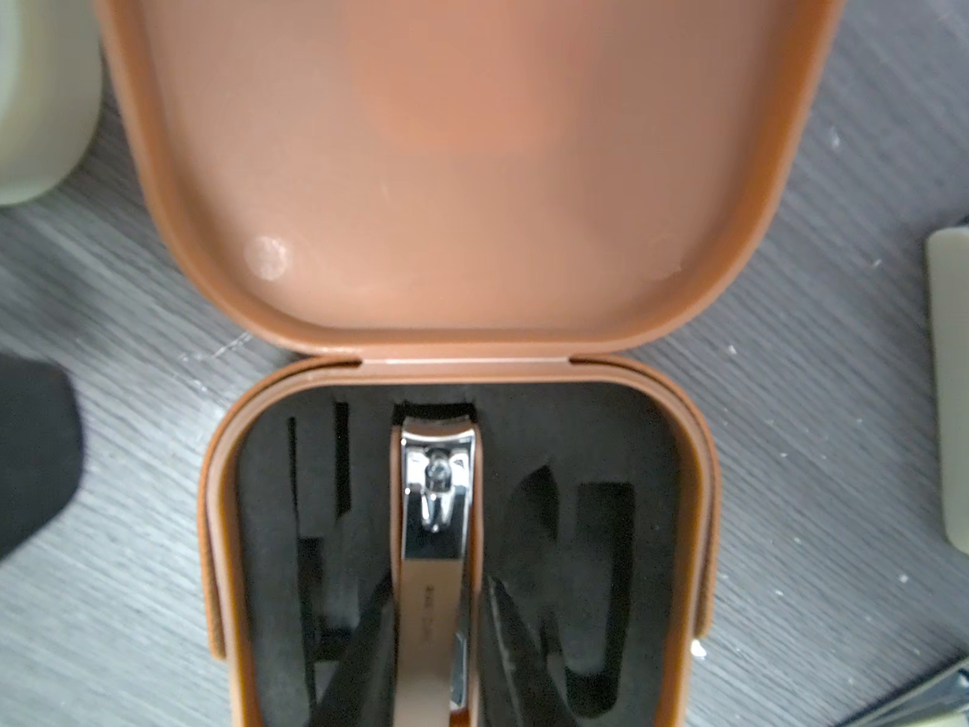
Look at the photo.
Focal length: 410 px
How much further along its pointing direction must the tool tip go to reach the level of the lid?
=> ~11 millimetres.
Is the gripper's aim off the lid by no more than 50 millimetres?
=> No.
